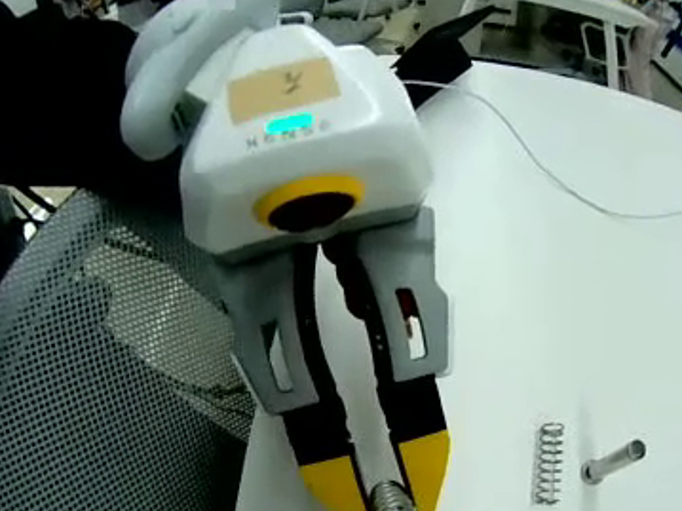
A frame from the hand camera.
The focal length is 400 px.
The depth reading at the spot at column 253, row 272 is 14.2 centimetres.
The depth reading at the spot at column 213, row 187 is 8.6 centimetres.
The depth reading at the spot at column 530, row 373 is 23.9 centimetres.
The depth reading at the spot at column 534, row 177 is 37.8 centimetres.
